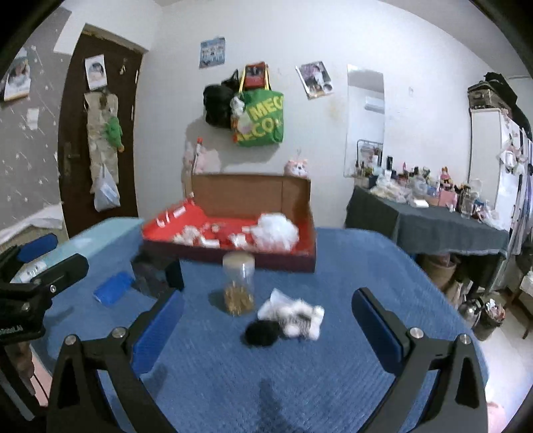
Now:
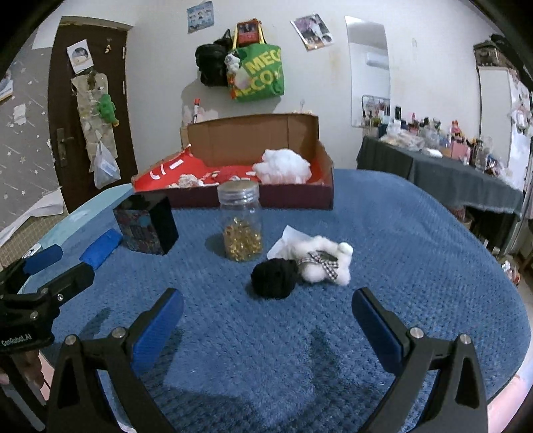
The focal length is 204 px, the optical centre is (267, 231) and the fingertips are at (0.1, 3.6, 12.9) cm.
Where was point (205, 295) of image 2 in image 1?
[208, 340]
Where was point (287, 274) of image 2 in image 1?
[272, 331]
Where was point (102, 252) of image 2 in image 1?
[116, 292]
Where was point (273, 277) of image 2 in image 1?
[261, 331]
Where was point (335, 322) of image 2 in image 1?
[305, 365]
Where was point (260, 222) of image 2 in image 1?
[253, 286]
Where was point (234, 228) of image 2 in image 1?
[232, 291]
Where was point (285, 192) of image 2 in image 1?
[276, 258]
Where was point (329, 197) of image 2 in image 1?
[312, 264]
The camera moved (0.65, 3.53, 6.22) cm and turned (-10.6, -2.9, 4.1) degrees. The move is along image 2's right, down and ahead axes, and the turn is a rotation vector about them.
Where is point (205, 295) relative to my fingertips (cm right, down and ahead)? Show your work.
Match in image 1: (208, 340)
Lens distortion: too large to triangulate
Depth ≈ 17.2 cm
Right of the camera ≈ -5.6 cm
Down from the camera ≈ 5.8 cm
Offset = (right, down, depth) − fingertips = (-5.6, 5.8, 17.2) − (0.1, 3.6, 12.9) = (-5.7, 2.2, 4.3) cm
If I closed now, would that point be between the fingertips? no
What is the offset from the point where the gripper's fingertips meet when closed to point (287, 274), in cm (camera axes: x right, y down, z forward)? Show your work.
Match in image 1: (272, 331)
Lens distortion: too large to triangulate
Depth ≈ 16.2 cm
Right of the camera = (x − centre x) × depth / focal length = (287 − 267) × 16.2 / 204 = 1.6 cm
Down from the camera = (y − centre y) × depth / focal length = (274 − 231) × 16.2 / 204 = 3.4 cm
Offset = (right, down, depth) − fingertips = (1.6, 3.4, 16.2) − (0.1, 3.6, 12.9) = (1.5, -0.2, 3.3) cm
If I closed now, would that point be between the fingertips? no
